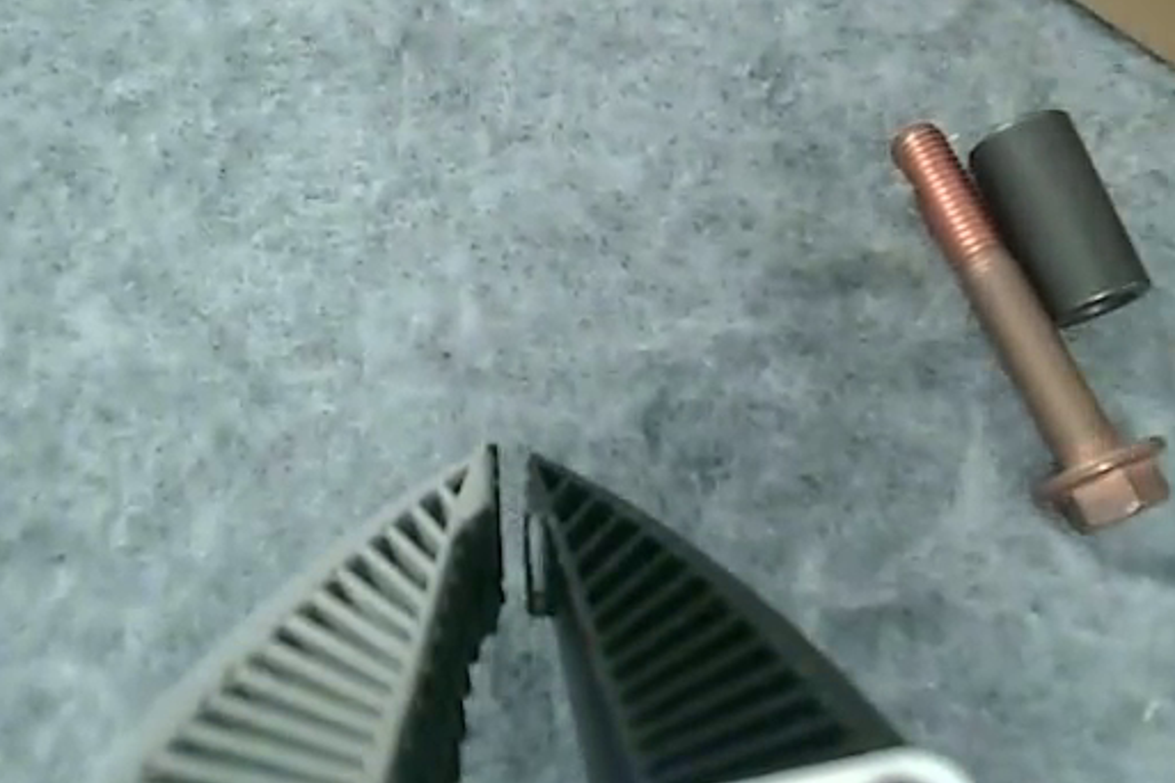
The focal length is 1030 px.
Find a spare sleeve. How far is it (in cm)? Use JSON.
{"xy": [1059, 220], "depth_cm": 17.3}
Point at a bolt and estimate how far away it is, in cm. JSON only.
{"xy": [1020, 342], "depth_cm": 17.1}
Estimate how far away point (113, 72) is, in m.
0.186
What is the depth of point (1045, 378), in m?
0.168
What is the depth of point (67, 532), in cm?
15.7
